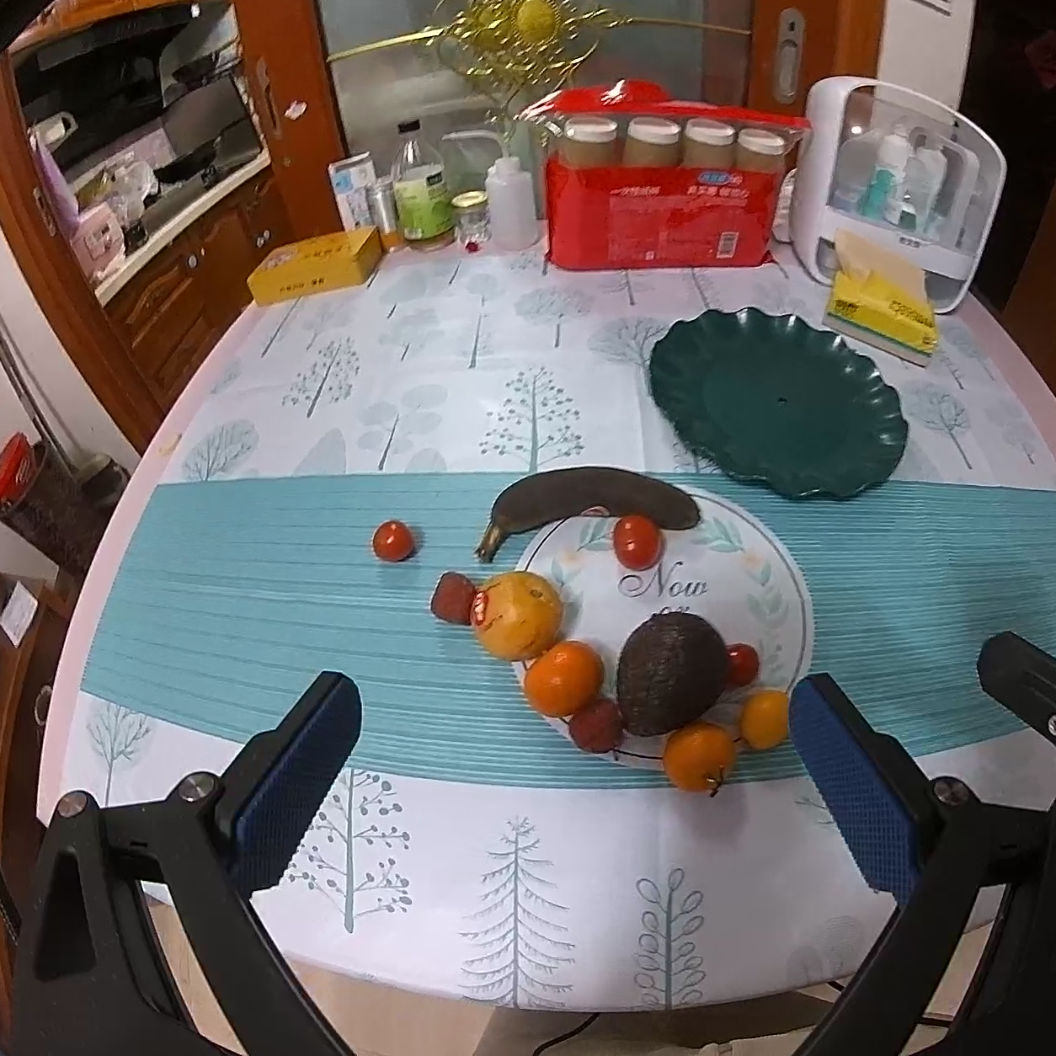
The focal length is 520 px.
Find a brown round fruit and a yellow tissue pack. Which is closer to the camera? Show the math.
Brown round fruit: pixel (597, 727), depth: about 26.1 cm
Yellow tissue pack: pixel (877, 301), depth: about 45.4 cm
Compare the depths: 26.1 < 45.4
Closer to the camera: brown round fruit
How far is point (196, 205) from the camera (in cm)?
108.5
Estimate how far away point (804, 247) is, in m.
0.546
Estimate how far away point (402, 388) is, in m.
0.463
